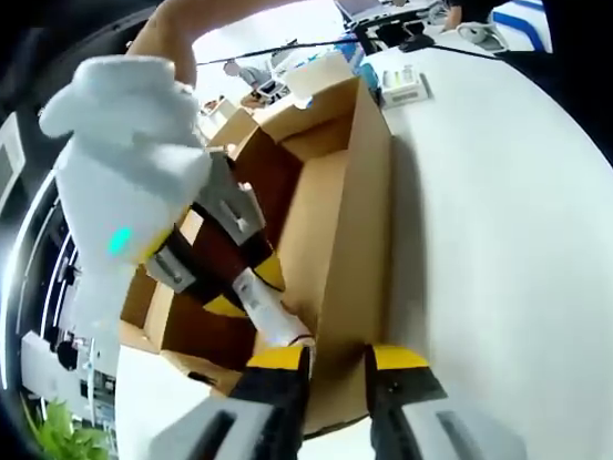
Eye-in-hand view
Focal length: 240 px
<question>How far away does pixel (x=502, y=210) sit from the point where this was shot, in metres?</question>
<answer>0.138 metres, roughly.</answer>
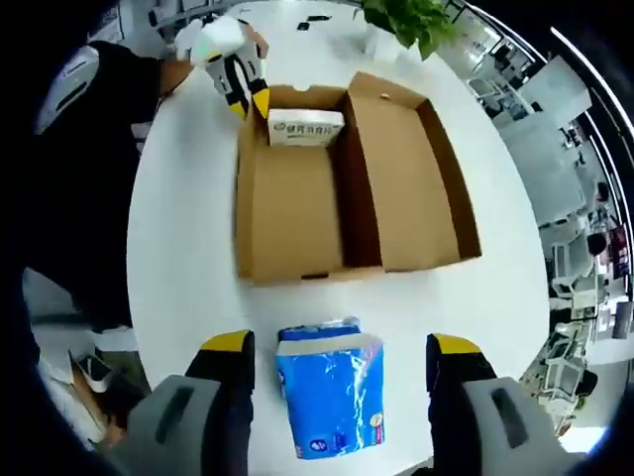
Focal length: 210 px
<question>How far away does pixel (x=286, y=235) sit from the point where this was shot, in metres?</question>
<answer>0.302 metres, roughly.</answer>
